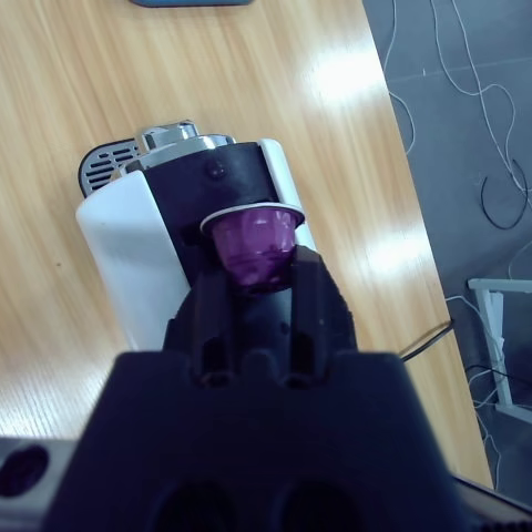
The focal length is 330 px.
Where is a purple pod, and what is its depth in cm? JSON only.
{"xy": [254, 235], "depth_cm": 11.1}
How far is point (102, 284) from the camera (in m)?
0.306
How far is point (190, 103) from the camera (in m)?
0.338
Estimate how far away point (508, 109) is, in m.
1.787
